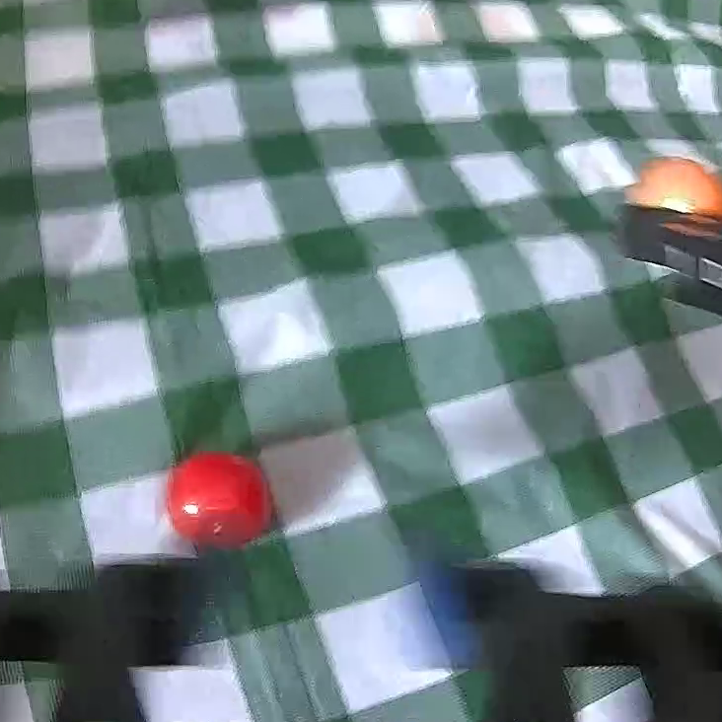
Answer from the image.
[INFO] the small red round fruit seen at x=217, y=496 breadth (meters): 0.031
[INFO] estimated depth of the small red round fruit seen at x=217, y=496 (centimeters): 20.2
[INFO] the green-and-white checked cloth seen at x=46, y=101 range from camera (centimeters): 30.3
